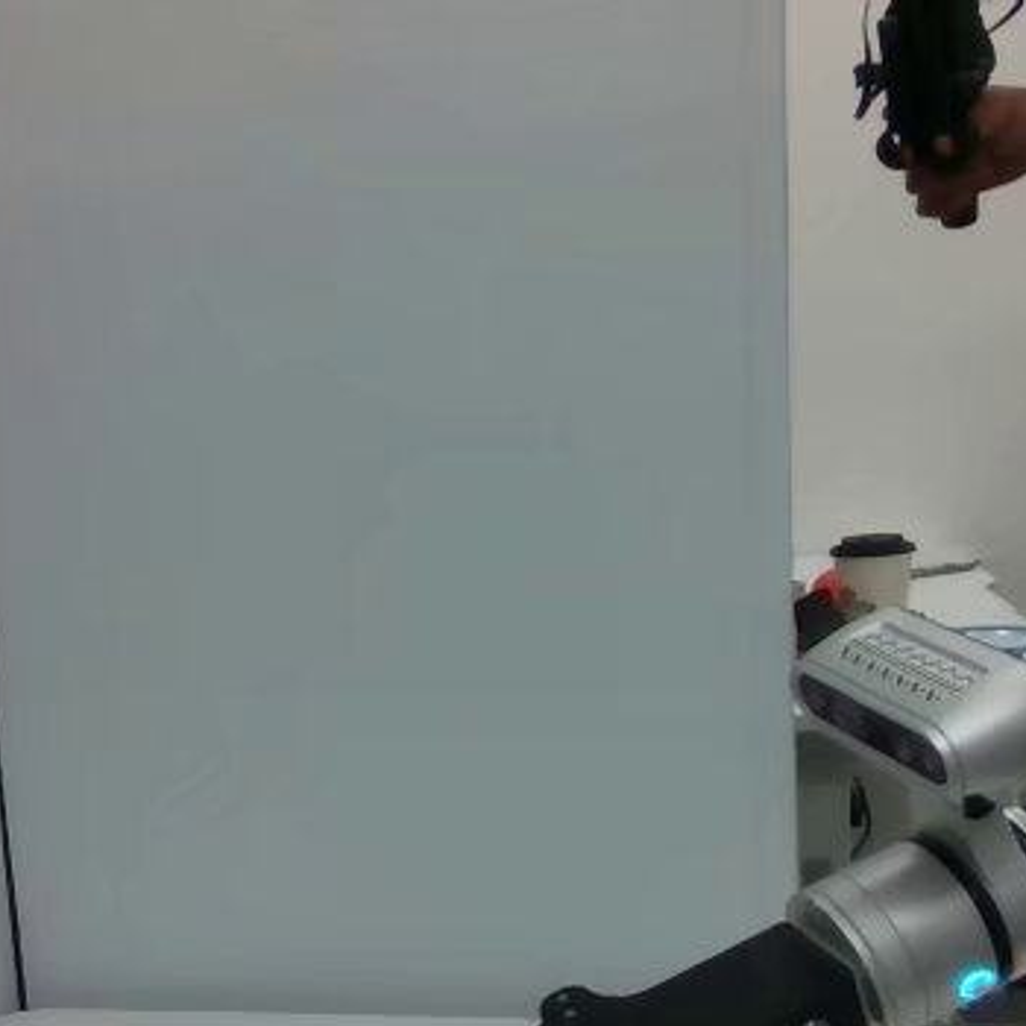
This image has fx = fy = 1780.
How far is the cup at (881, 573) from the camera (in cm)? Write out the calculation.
True span ≈ 8.0 cm
Endpoints: (836, 573), (910, 573)
Span in pixels = 910 − 836 = 74 px
Depth = focal length × true span ÷ span in pixels = 1780 × 8.0 ÷ 74 = 192.4 cm
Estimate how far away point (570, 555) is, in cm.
81.4
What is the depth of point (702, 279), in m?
0.77
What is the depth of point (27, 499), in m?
0.88
